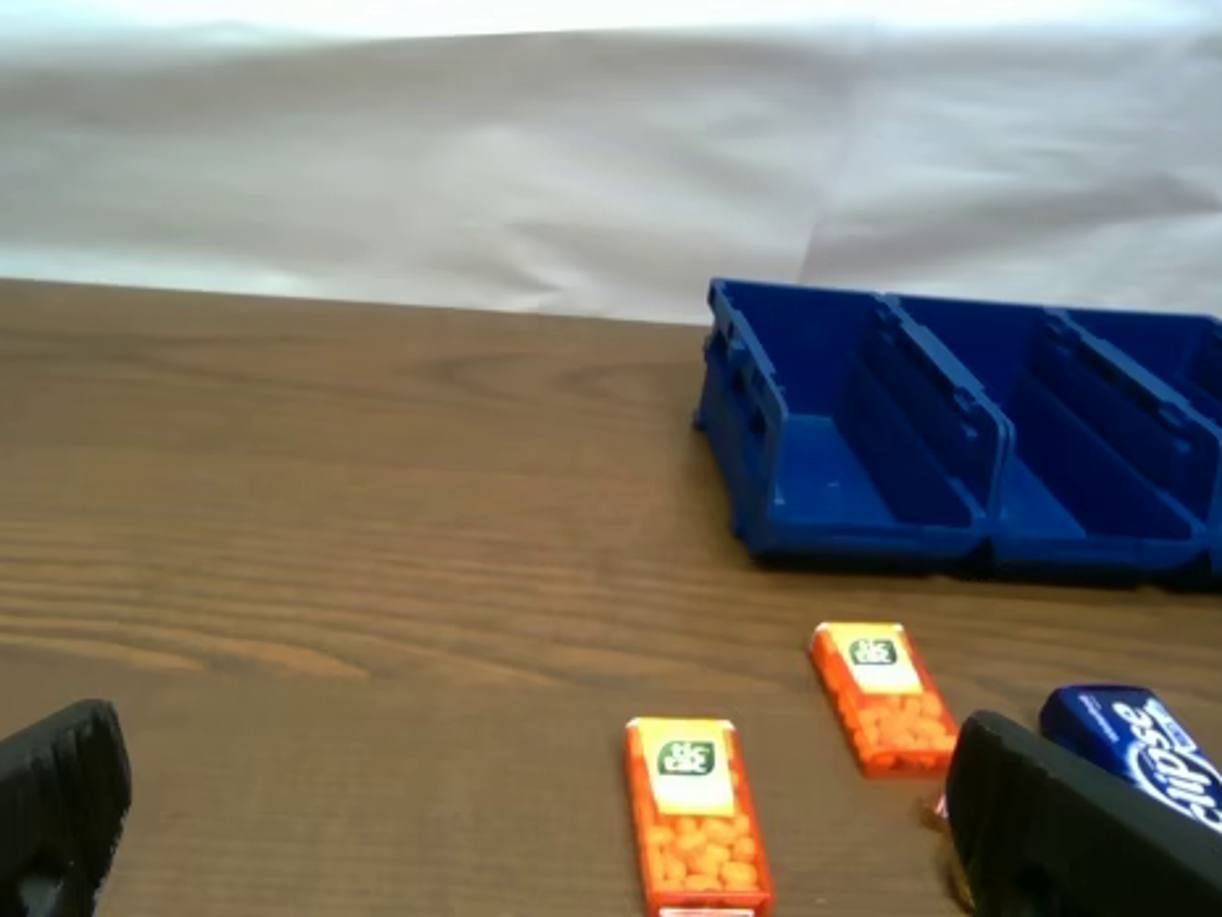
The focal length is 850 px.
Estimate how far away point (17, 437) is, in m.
0.44
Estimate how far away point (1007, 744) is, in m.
0.08
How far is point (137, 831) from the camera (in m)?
0.26
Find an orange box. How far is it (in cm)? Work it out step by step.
Location: (692, 807)
Edge pixels: (637, 826), (752, 809)
Apparent size = √((752 - 637)² + (826 - 809)²) = 116 px
Physical size ≈ 3.8 cm
Distance = focal length × physical size / apparent size = 850 × 3.8 / 116 = 27.8 cm
